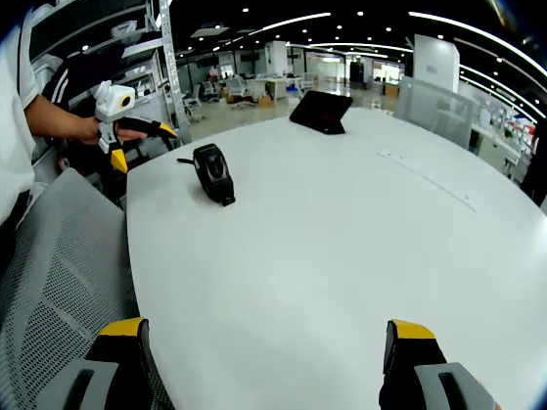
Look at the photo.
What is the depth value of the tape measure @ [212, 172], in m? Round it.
0.3
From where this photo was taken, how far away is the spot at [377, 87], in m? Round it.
4.5
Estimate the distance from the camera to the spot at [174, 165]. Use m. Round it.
0.5
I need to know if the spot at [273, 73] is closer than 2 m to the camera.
no
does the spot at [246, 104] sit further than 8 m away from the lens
no
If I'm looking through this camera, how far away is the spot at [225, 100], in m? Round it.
4.3
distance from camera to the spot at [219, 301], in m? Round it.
0.2
